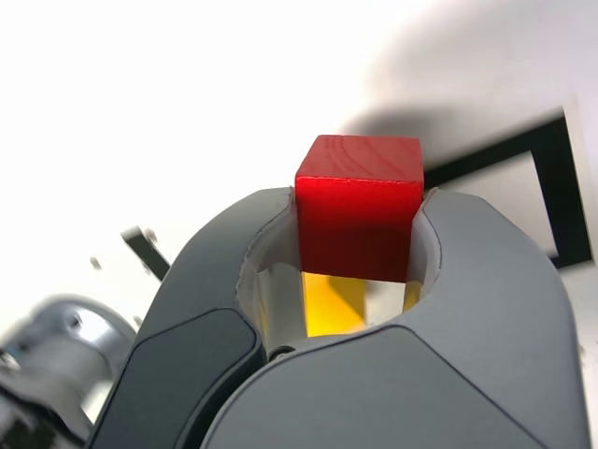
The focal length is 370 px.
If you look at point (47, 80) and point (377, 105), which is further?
point (47, 80)

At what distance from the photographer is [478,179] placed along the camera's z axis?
0.209m

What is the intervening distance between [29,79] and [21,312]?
0.769 feet

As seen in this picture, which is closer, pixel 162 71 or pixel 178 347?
pixel 178 347

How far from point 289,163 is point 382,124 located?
5.9 centimetres

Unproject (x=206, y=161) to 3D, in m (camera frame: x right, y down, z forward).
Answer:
(-0.056, -0.040, 0.230)

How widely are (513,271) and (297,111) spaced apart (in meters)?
0.158

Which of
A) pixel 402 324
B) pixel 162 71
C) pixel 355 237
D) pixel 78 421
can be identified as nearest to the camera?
pixel 402 324

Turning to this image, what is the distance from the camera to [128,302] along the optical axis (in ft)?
1.023

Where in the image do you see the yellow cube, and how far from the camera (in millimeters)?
[337, 304], 222 millimeters

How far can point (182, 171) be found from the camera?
0.774ft

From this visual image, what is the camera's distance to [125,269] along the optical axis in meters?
0.291

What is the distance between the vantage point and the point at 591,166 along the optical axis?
0.196 metres

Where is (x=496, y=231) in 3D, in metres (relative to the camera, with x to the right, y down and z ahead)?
(0.046, 0.001, 0.083)

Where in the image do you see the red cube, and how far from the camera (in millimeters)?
[360,205], 108 millimeters

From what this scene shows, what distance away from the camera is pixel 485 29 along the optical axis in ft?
0.561

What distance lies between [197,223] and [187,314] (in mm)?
188

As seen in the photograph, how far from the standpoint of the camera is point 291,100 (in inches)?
7.96

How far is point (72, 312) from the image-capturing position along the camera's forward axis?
1.023ft
